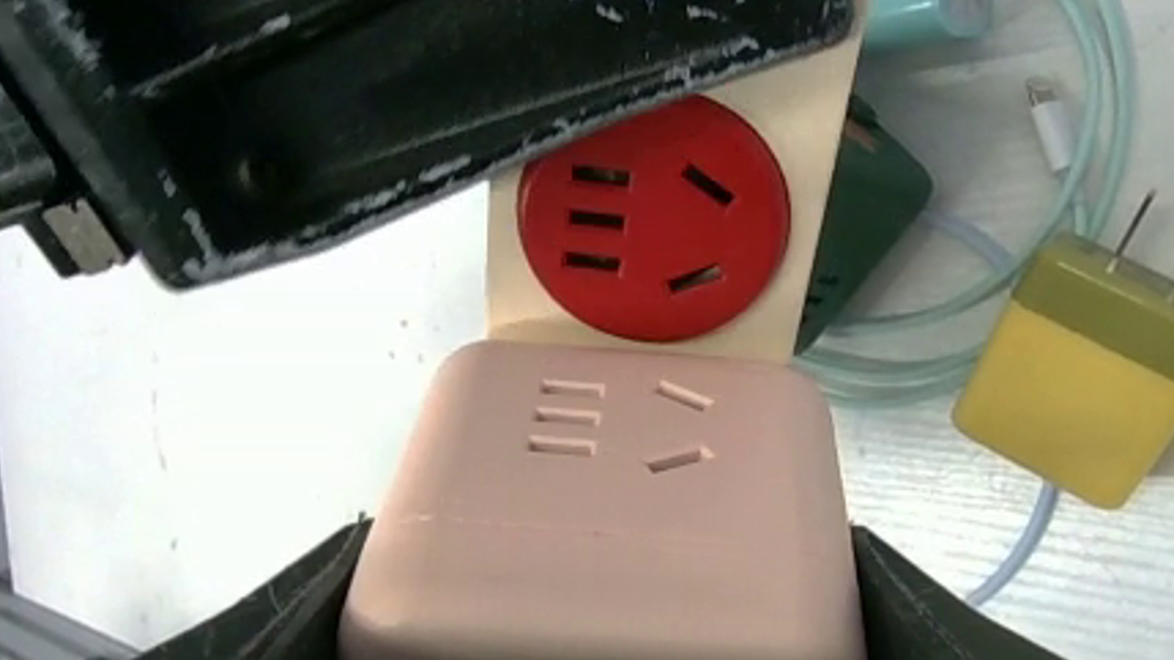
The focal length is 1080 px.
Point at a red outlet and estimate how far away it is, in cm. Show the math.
Location: (652, 220)
Opposite edges: (534, 270), (786, 186)
Size in pixels = sqrt((786 - 534)^2 + (270 - 186)^2) = 266 px
True size ≈ 3.4 cm
Distance from the camera = focal length * true size / size in pixels = 1080 * 3.4 / 266 = 13.8 cm
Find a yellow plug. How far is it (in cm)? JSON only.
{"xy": [1101, 357], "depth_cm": 21.3}
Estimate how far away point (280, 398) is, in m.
0.483
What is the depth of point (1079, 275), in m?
0.211
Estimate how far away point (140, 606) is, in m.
0.618
